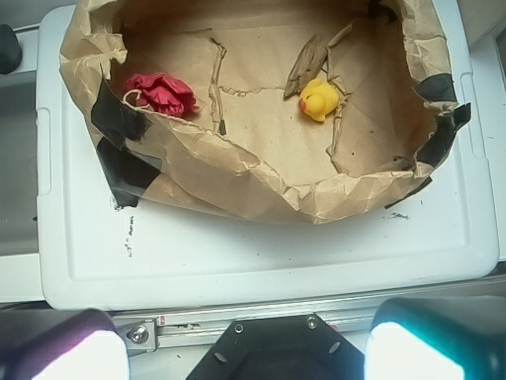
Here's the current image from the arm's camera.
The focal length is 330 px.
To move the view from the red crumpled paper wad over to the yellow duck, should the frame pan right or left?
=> Right
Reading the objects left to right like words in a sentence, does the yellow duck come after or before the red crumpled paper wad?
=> After
